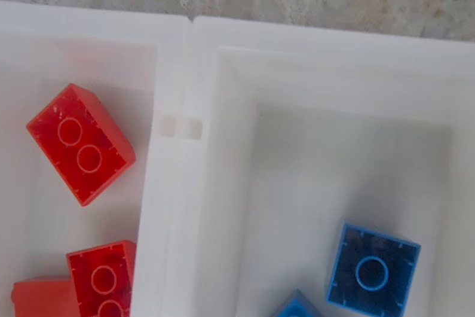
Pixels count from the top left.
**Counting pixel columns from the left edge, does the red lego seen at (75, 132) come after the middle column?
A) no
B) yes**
A

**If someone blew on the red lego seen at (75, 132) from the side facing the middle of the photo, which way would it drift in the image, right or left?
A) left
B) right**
A

